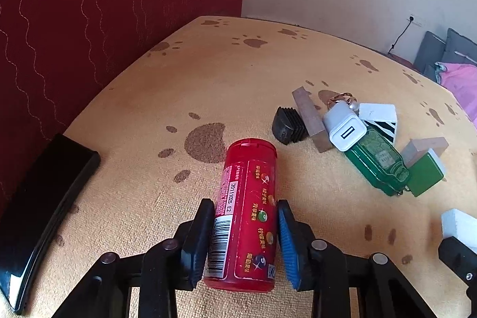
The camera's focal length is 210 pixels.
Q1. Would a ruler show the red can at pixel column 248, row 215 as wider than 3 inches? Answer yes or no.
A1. no

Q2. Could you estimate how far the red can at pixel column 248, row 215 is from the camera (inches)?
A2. Roughly 3.9 inches.

